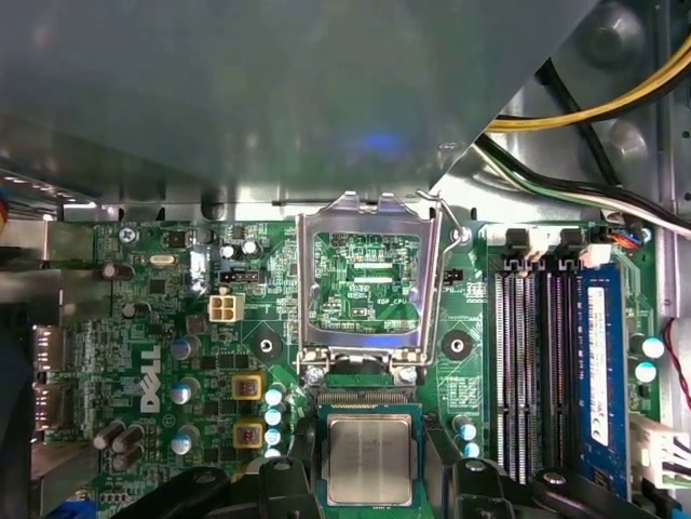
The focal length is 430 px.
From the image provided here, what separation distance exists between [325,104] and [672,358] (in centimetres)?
17.9

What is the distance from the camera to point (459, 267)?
0.170 m

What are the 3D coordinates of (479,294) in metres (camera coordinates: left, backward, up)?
(-0.053, -0.170, -0.012)

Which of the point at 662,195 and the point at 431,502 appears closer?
the point at 431,502

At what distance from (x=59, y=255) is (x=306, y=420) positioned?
106mm

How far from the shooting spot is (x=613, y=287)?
14.1 centimetres

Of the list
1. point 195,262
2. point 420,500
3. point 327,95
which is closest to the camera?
point 327,95

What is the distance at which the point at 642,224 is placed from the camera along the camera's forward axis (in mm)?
167

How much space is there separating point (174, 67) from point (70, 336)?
0.477ft

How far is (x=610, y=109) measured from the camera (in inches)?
5.11

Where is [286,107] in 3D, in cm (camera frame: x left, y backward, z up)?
(1.1, -8.1, 3.0)

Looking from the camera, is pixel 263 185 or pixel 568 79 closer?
pixel 263 185

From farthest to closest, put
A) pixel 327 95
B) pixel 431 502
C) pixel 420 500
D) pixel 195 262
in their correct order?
pixel 195 262 > pixel 420 500 > pixel 431 502 > pixel 327 95

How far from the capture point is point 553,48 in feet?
0.198

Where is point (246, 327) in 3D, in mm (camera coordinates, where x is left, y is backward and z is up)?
(39, -170, -25)

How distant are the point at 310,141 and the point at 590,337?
0.122 m

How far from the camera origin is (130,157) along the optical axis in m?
0.114

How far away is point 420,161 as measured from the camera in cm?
11.9

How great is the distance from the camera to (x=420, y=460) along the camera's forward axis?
0.485 ft

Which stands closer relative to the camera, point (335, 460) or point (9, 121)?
point (9, 121)

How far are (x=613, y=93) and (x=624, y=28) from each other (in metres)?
0.030

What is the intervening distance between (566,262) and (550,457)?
0.075 meters

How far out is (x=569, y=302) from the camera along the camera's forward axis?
0.531 feet
